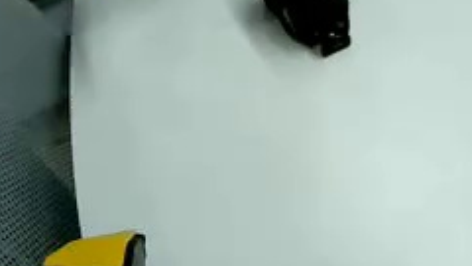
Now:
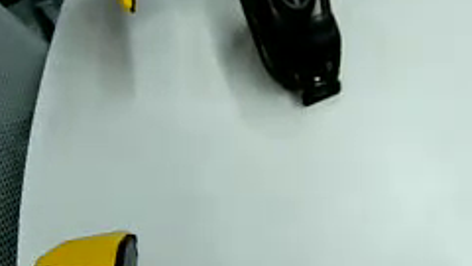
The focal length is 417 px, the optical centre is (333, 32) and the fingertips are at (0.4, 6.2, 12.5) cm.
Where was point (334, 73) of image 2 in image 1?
[345, 30]
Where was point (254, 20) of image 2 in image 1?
out of view
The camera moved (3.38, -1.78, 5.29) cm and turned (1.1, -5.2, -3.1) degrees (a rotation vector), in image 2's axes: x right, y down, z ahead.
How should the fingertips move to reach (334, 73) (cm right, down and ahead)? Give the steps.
Same point in image 1: (345, 30)
Lens distortion: small
With the camera's turn undone = (345, 30) rotated by (-1.1, 5.2, 3.1) degrees = (383, 40)
Shift in x = 383 - 334 = 49 px
Pixels from centre = 383 - 333 = 50 px
Depth = (focal length * move right - pixels from centre * move ahead) / shift = (417 * 3.38 - 50 * 5.29) / 49 = (1409.46 - 264.5) / 49 = 1144.96 / 49 = 23.4 cm
Right of the camera = (x - centre x) * depth / focal length = (334 - 333) * 23.4 / 417 = 0.1 cm
Down from the camera = (y - centre y) * depth / focal length = (73 - 32) * 23.4 / 417 = 2.3 cm
From the fingertips = (right, down, depth) - fingertips = (0.1, 2.3, 23.4) - (0.4, 6.2, 12.5) = (-0.3, -3.9, 10.9) cm
If I closed now, would that point be between the fingertips? no
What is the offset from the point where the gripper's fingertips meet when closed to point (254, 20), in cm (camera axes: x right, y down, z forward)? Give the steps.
Same point in image 1: out of view, so can't triangulate
Depth by eye ≈ 23.6 cm
Right of the camera = (x - centre x) * depth / focal length = (254 - 333) * 23.6 / 417 = -4.5 cm
Down from the camera = (y - centre y) * depth / focal length = (20 - 32) * 23.6 / 417 = -0.7 cm
From the fingertips = (right, down, depth) - fingertips = (-4.5, -0.7, 23.6) - (0.4, 6.2, 12.5) = (-4.9, -6.9, 11.1) cm
If I closed now, would that point be between the fingertips? no
